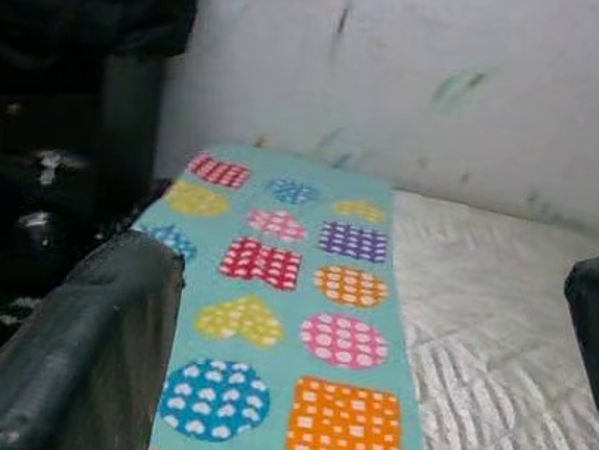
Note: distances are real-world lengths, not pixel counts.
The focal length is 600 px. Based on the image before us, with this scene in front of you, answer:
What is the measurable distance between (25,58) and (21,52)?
0.011 metres

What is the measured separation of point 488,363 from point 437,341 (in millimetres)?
78

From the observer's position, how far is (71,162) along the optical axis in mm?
1159

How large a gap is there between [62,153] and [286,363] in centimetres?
65.8

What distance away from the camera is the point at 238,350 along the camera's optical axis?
29.60 inches

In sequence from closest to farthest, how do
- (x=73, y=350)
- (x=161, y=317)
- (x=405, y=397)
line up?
(x=73, y=350)
(x=161, y=317)
(x=405, y=397)

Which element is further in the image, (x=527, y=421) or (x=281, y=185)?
(x=281, y=185)

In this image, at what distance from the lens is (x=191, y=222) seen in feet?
3.367

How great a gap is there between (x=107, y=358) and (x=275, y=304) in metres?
0.803

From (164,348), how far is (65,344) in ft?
0.095

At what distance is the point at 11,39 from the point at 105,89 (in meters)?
0.165

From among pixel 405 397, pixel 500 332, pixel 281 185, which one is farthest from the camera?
pixel 281 185

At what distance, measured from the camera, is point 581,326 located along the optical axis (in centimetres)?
10.0

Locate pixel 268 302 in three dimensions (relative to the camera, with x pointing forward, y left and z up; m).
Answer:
(0.865, 0.044, -0.111)

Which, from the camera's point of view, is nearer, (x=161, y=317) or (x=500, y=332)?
(x=161, y=317)

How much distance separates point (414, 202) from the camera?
1.377m

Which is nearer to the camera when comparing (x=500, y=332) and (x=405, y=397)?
(x=405, y=397)

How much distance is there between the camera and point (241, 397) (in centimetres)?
67.7

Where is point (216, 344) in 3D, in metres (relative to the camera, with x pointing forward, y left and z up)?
(0.755, 0.102, -0.148)

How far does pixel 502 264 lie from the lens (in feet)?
3.848

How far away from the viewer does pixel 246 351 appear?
751 mm

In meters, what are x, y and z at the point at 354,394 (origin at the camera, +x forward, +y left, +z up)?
(0.719, -0.066, -0.203)

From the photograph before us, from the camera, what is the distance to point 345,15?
1.346m
